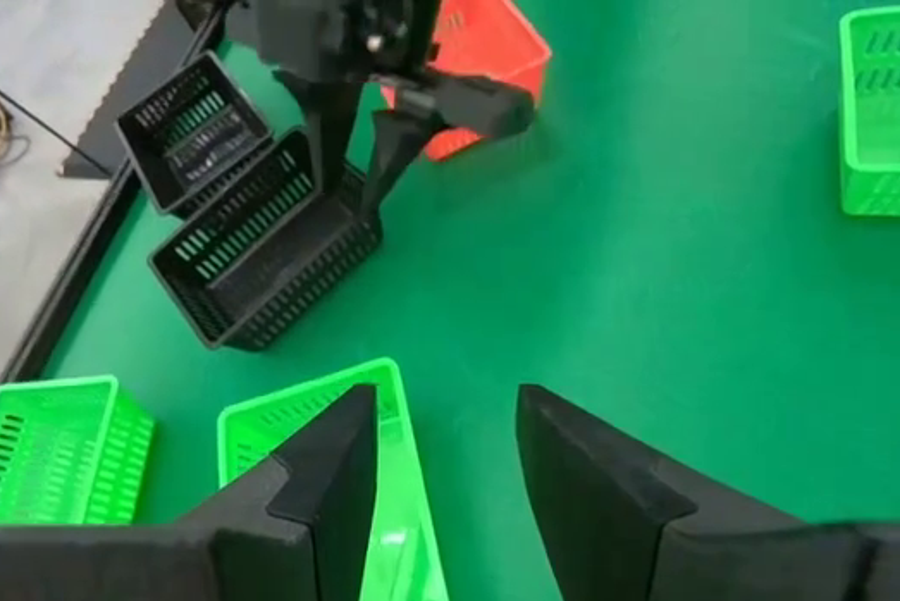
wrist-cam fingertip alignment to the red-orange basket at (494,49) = right: 68 mm, then up: 107 mm
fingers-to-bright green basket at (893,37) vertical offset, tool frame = up: 98 mm
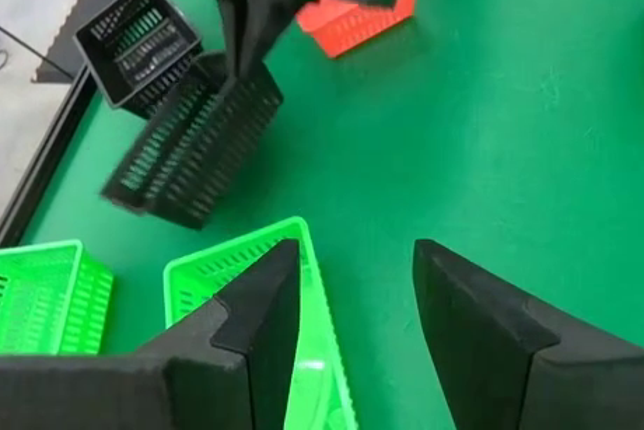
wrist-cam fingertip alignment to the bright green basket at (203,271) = left: 99 mm, then down: 129 mm
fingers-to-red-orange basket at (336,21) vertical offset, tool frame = up: 53 mm
